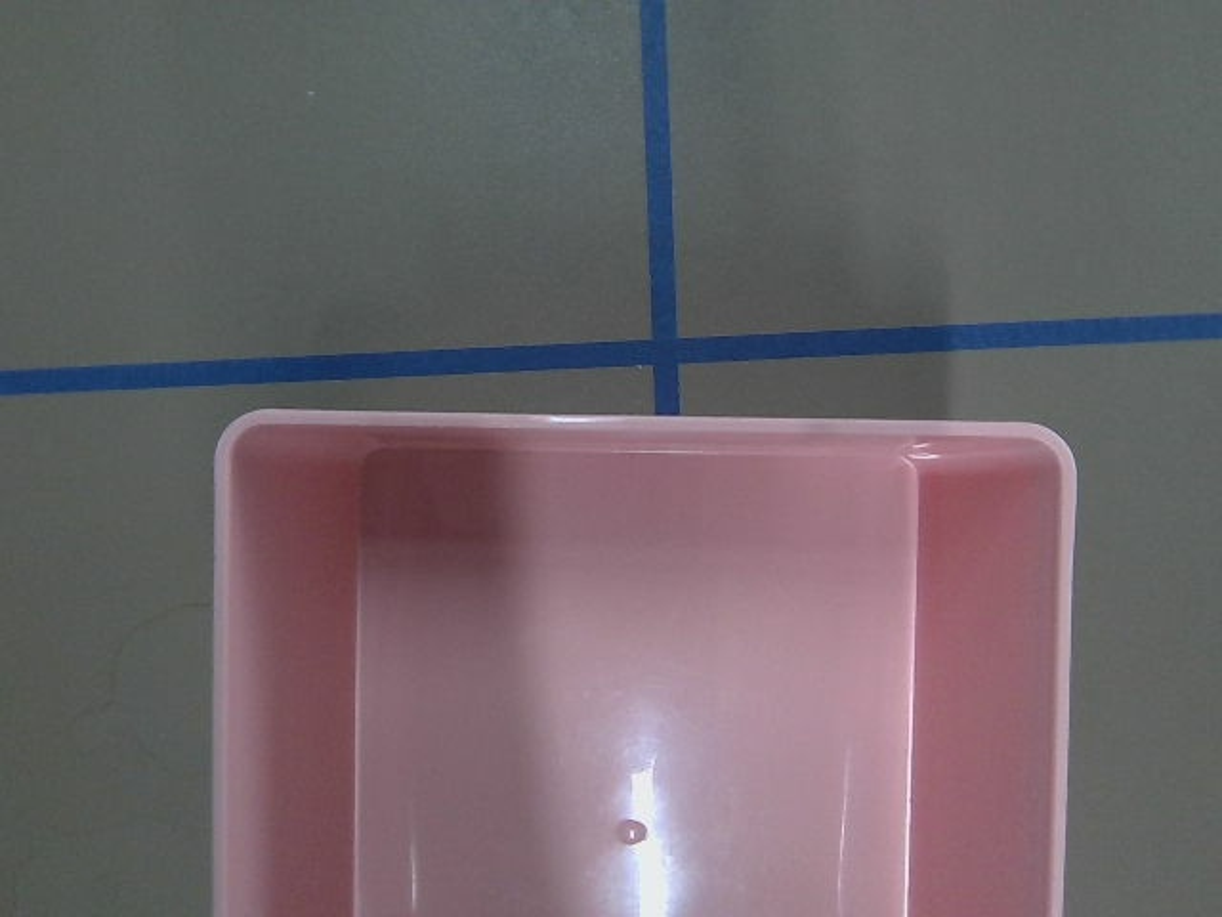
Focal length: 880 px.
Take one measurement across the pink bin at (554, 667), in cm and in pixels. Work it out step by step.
True size ~ 24.2 cm
Edge pixels: (215, 663), (1065, 668)
Size in pixels = sqrt((1065 - 215)**2 + (668 - 663)**2) = 850 px
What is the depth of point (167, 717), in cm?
35.8
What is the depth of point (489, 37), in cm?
34.7
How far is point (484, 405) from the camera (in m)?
0.35
